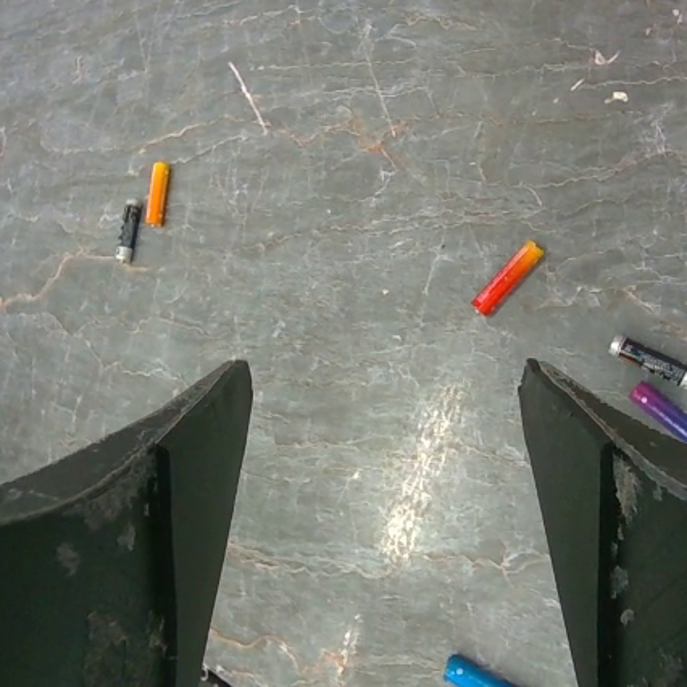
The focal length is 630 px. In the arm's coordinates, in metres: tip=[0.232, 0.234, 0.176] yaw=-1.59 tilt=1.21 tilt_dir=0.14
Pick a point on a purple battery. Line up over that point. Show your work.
Purple battery: at (676, 418)
Where the gripper would land: (519, 433)
Gap right in the image ≈ 0.069 m
Gap up in the image ≈ 0.002 m
Image right, in the arm's axes = (cos(yaw), sin(yaw)) = (cos(-1.59), sin(-1.59)) = (-0.019, -1.000)
Image up, in the arm's axes = (-sin(yaw), cos(yaw)) = (1.000, -0.019)
Move = gap right * image right + gap up * image up = 0.069 * (-0.019, -1.000) + 0.002 * (1.000, -0.019) = (0.001, -0.069) m
New position = tip + move = (0.232, 0.234) + (0.001, -0.069) = (0.233, 0.165) m
Distance to move = sqrt(0.001^2 + (-0.069)^2) = 0.069 m
Lined up already (within 0.02 m)? 0.069 >= 0.02, so no
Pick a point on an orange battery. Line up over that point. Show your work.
Orange battery: at (158, 192)
Where the gripper would land: (519, 433)
Gap right in the image ≈ -0.219 m
Gap up in the image ≈ 0.162 m
Image right, in the arm's axes = (cos(yaw), sin(yaw)) = (cos(-1.59), sin(-1.59)) = (-0.019, -1.000)
Image up, in the arm's axes = (-sin(yaw), cos(yaw)) = (1.000, -0.019)
Move = gap right * image right + gap up * image up = -0.219 * (-0.019, -1.000) + 0.162 * (1.000, -0.019) = (0.166, 0.216) m
New position = tip + move = (0.232, 0.234) + (0.166, 0.216) = (0.398, 0.450) m
Distance to move = sqrt(0.166^2 + 0.216^2) = 0.272 m
Lined up already (within 0.02 m)? 0.272 >= 0.02, so no
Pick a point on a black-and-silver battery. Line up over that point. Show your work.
Black-and-silver battery: at (660, 363)
Where the gripper would land: (519, 433)
Gap right in the image ≈ 0.066 m
Gap up in the image ≈ 0.025 m
Image right, in the arm's axes = (cos(yaw), sin(yaw)) = (cos(-1.59), sin(-1.59)) = (-0.019, -1.000)
Image up, in the arm's axes = (-sin(yaw), cos(yaw)) = (1.000, -0.019)
Move = gap right * image right + gap up * image up = 0.066 * (-0.019, -1.000) + 0.025 * (1.000, -0.019) = (0.024, -0.066) m
New position = tip + move = (0.232, 0.234) + (0.024, -0.066) = (0.256, 0.168) m
Distance to move = sqrt(0.024^2 + (-0.066)^2) = 0.070 m
Lined up already (within 0.02 m)? 0.070 >= 0.02, so no
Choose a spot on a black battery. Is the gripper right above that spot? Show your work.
Black battery: at (128, 229)
Where the gripper would land: (519, 433)
Gap right in the image ≈ -0.243 m
Gap up in the image ≈ 0.140 m
Image right, in the arm's axes = (cos(yaw), sin(yaw)) = (cos(-1.59), sin(-1.59)) = (-0.019, -1.000)
Image up, in the arm's axes = (-sin(yaw), cos(yaw)) = (1.000, -0.019)
Move = gap right * image right + gap up * image up = -0.243 * (-0.019, -1.000) + 0.140 * (1.000, -0.019) = (0.145, 0.240) m
New position = tip + move = (0.232, 0.234) + (0.145, 0.240) = (0.377, 0.474) m
Distance to move = sqrt(0.145^2 + 0.240^2) = 0.280 m
Lined up (within 0.02 m)? 0.280 >= 0.02, so no
